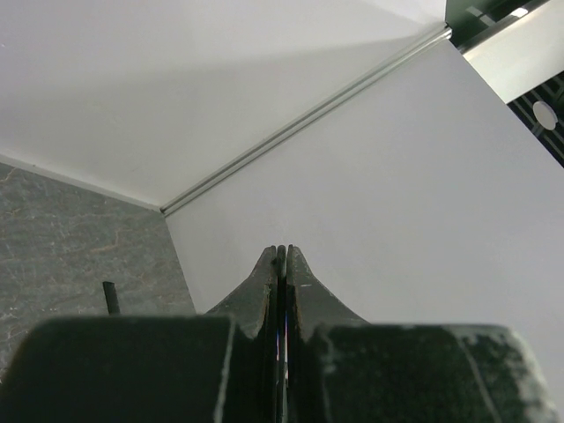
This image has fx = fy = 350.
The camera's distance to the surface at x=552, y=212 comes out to 73.1 cm.
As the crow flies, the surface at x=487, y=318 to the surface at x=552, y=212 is 26.5 cm.
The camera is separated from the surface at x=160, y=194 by 100.7 cm.
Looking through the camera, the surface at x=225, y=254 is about 98.0 cm away.
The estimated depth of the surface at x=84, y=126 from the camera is 68.1 cm.
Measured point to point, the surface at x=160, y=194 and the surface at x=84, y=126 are 34.8 cm apart.
